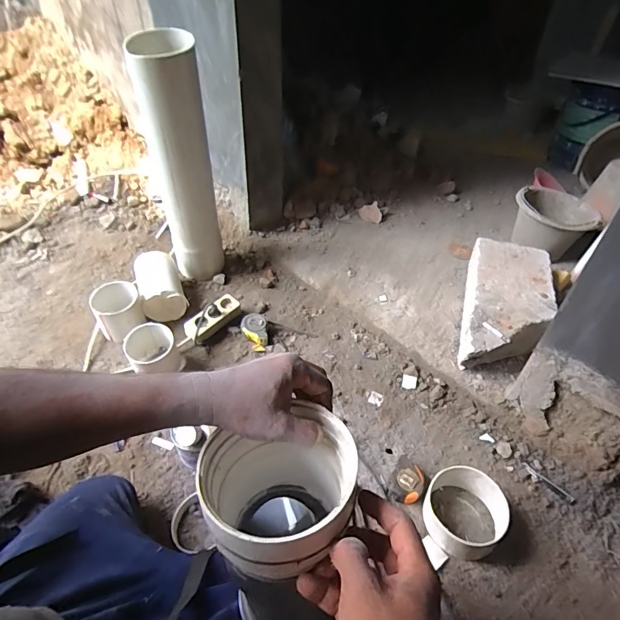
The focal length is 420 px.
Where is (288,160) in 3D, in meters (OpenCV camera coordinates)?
(-0.069, -0.496, 1.394)

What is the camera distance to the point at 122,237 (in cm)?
148.4

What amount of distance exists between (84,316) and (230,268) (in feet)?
1.479

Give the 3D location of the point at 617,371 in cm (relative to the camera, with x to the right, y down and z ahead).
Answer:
(53.4, 10.6, 73.1)

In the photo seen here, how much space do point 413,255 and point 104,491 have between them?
106.0 centimetres

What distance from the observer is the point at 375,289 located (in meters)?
1.251

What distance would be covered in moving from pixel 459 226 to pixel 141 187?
48.44 inches

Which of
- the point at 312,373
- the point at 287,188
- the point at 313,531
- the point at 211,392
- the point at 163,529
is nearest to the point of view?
the point at 313,531

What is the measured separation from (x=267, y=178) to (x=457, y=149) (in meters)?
1.010

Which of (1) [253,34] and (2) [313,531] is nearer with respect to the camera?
(2) [313,531]

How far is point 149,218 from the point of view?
1560mm

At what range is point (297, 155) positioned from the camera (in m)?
1.424

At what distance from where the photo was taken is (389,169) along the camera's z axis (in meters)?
1.786

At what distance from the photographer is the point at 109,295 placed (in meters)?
1.100

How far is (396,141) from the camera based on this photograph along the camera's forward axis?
203.5 cm

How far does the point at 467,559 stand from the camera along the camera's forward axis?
77.8cm

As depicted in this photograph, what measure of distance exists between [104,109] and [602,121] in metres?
2.031

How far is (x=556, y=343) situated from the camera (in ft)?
2.588

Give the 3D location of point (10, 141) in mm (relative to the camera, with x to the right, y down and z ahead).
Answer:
(-1136, -640, 1602)

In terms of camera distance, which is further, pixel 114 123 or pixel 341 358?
pixel 114 123

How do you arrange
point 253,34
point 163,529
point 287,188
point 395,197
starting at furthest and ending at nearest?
point 395,197 > point 287,188 > point 253,34 > point 163,529

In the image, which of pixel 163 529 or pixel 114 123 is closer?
pixel 163 529

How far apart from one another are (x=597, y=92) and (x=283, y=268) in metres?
1.514
